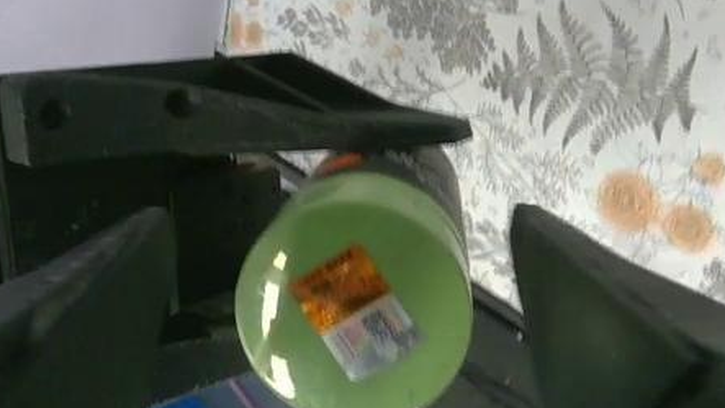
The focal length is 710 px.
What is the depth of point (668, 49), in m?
0.43
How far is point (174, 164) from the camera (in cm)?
22.3
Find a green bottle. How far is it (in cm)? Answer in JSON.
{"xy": [354, 290], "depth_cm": 14.5}
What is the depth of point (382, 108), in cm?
21.4
